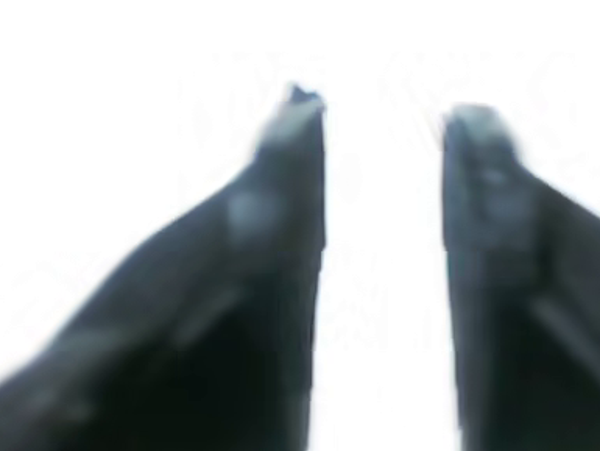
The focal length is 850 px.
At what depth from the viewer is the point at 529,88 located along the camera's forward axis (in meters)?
0.239

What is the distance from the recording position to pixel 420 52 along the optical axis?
0.251 m

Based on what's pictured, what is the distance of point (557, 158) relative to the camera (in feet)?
0.762

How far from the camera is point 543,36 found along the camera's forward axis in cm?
24.1

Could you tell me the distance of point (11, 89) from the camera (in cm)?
29.3

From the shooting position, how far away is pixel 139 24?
0.931ft

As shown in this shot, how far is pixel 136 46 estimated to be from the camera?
0.282 m

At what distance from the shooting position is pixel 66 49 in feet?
0.953

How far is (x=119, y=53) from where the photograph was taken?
284 mm
